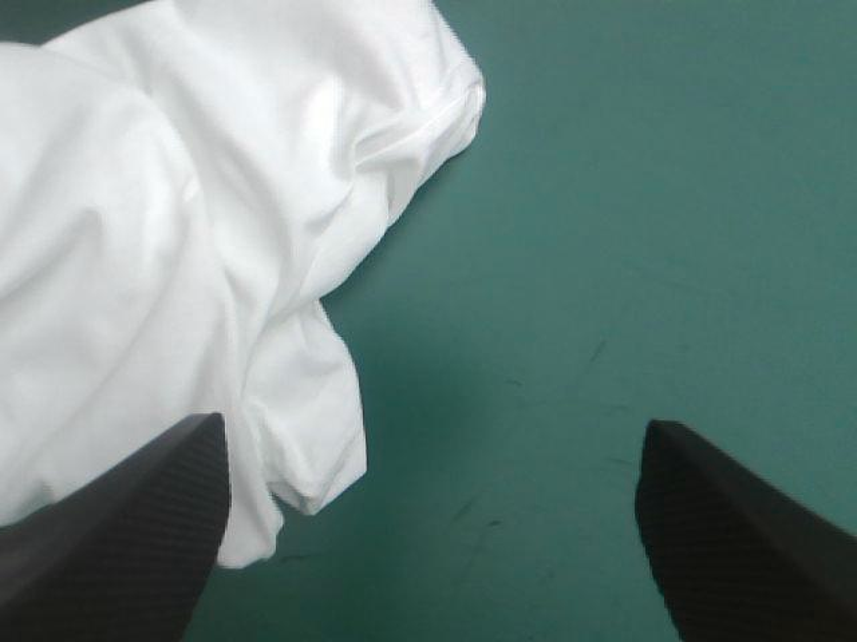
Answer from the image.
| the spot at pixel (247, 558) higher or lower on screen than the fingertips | Lower |
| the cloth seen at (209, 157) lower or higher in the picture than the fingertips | Higher |
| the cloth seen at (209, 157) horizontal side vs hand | Left |
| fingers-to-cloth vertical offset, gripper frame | 3.2 cm up |
